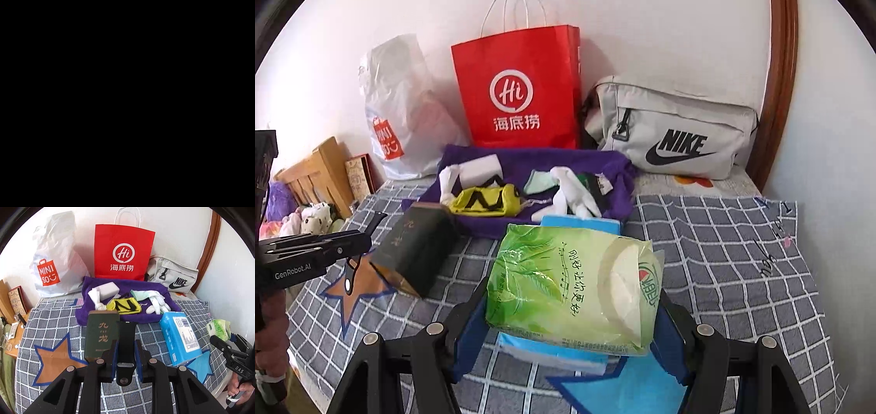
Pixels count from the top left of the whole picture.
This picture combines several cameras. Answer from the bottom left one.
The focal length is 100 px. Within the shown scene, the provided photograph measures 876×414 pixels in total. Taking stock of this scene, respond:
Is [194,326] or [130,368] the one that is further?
[194,326]

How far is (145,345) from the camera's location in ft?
0.874

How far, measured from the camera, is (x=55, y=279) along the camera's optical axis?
25.1 cm

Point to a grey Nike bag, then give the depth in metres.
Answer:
(173, 277), 0.419 metres

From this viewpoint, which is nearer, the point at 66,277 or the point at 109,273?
the point at 66,277

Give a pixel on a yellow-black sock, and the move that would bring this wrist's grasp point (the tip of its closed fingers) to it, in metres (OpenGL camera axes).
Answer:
(126, 306), offset (0.001, 0.070, -0.187)

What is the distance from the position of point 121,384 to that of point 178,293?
21.60 inches

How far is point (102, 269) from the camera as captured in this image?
36.2 centimetres

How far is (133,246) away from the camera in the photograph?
0.300 metres

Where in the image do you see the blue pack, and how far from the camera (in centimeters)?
[180,337], 22.7 centimeters

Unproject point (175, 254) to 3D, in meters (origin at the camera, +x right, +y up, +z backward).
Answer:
(0.307, 0.391, -0.456)

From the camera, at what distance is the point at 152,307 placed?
1.134 ft

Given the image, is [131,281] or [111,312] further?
[131,281]

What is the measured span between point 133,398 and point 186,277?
0.581 m

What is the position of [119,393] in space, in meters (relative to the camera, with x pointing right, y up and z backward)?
(-0.014, -0.169, -0.171)

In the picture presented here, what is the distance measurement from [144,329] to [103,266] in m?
0.290

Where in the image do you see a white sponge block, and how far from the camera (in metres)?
[110, 288], 0.349 metres

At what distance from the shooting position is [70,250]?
0.215 metres

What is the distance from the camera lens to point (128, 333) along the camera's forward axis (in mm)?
128

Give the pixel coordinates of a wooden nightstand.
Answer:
(14,321)

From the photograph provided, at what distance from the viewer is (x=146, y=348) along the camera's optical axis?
10.02 inches

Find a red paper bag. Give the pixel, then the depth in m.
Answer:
(123, 253), 0.318 m

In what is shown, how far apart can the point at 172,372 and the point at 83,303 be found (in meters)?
0.341
